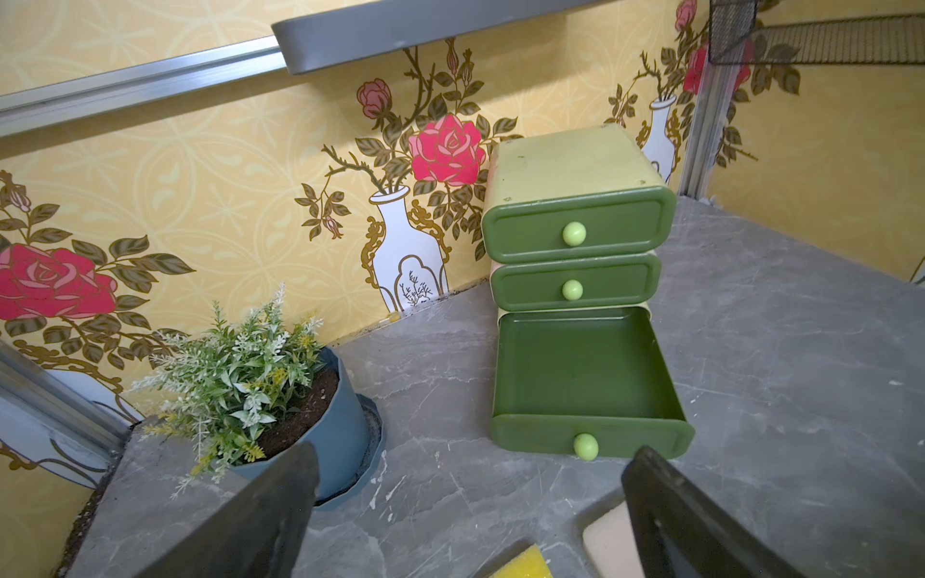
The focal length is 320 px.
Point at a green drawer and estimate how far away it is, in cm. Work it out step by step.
Location: (618, 280)
Opposite edges: (492, 290), (658, 277)
Size in the image = √((658 − 492)² + (290 − 277)²) = 167 px
Actual size ≈ 18.3 cm
Distance = focal length × actual size / size in the image = 320 × 18.3 / 167 = 35.1 cm
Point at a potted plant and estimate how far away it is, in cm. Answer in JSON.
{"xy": [261, 388], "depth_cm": 28.6}
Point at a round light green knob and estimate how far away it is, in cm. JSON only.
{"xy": [573, 233], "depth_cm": 33.6}
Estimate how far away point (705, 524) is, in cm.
6.5
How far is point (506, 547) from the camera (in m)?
0.312
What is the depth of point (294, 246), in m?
0.498
